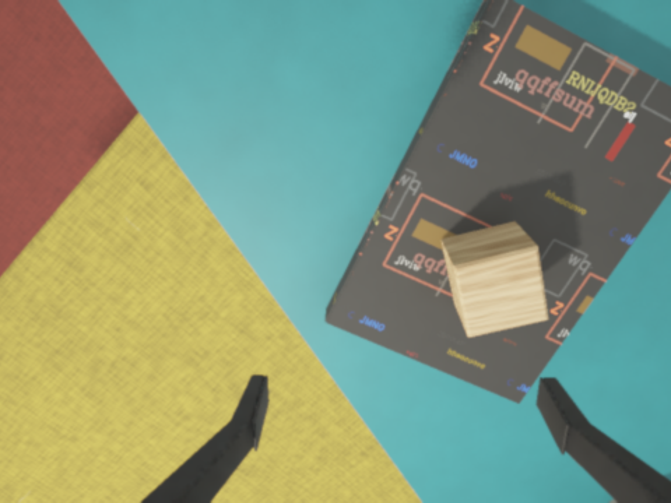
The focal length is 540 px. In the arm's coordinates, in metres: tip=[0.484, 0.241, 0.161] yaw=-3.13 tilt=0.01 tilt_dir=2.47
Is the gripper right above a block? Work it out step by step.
Block: at (495, 278)
Spot straight below the gripper: (381, 251)
Gap right in the image: about 0.052 m
Gap up in the image: about 0.001 m
Image right, in the arm's axes = (cos(yaw), sin(yaw)) = (cos(-3.13), sin(-3.13)) = (-1.000, -0.012)
Image up, in the arm's axes = (-sin(yaw), cos(yaw)) = (0.012, -1.000)
Move = gap right * image right + gap up * image up = 0.052 * (-1.000, -0.012) + 0.001 * (0.012, -1.000) = (-0.052, -0.002) m
Goal = tip + move = (0.484, 0.241) + (-0.052, -0.002) = (0.432, 0.239) m
Distance to move = sqrt((-0.052)^2 + (-0.002)^2) = 0.052 m
Lined up (within 0.02 m)? 0.052 >= 0.02, so no
